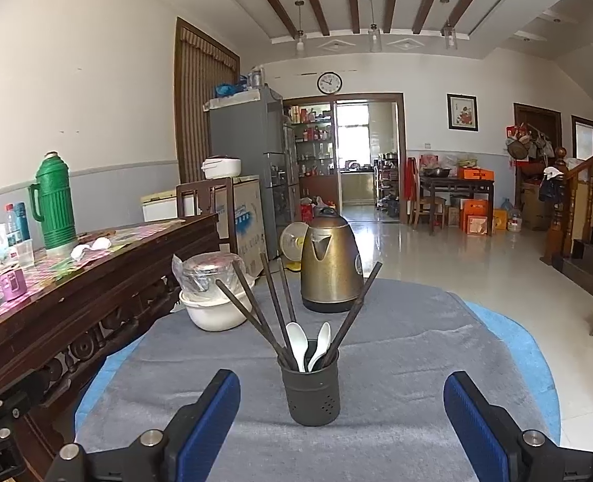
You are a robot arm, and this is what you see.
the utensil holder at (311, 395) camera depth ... 36.2 centimetres
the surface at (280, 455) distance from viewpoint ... 33.2 centimetres
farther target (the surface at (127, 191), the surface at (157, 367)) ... The surface at (127, 191)
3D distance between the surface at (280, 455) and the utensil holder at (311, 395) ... 9.1 centimetres
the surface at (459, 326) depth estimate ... 57.1 centimetres
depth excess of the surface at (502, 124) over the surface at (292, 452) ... 353.5 centimetres
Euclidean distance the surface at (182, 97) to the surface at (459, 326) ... 289.9 centimetres
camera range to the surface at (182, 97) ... 259.2 centimetres
